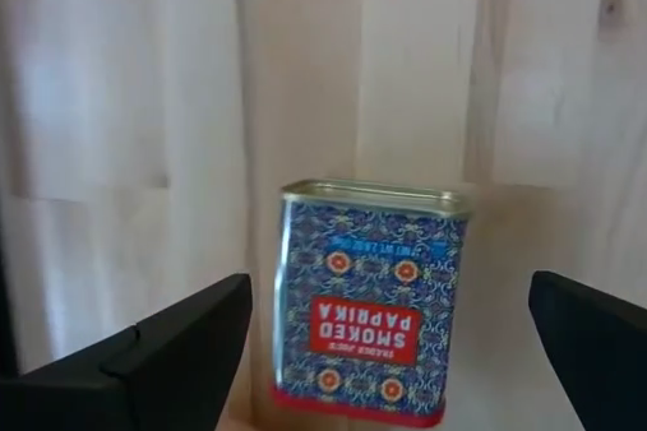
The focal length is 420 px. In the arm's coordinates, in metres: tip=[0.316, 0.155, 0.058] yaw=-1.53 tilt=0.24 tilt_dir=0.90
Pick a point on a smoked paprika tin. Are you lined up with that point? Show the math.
Smoked paprika tin: pixel (369, 304)
Spot straight below the gripper: (399, 261)
Gap right in the picture ≈ -0.011 m
Gap up in the picture ≈ -0.015 m
Picture right, in the arm's axes = (cos(yaw), sin(yaw)) = (cos(-1.53), sin(-1.53)) = (0.041, -0.999)
Picture up, in the arm's axes = (-sin(yaw), cos(yaw)) = (0.999, 0.041)
Move = gap right * picture right + gap up * picture up = -0.011 * (0.041, -0.999) + (-0.015) * (0.999, 0.041) = (-0.015, 0.010) m
Target = tip + move = (0.316, 0.155) + (-0.015, 0.010) = (0.301, 0.165) m
Length of the move = sqrt((-0.015)^2 + 0.010^2) = 0.018 m
Lined up (within 0.02 m)? 0.018 < 0.02, so yes
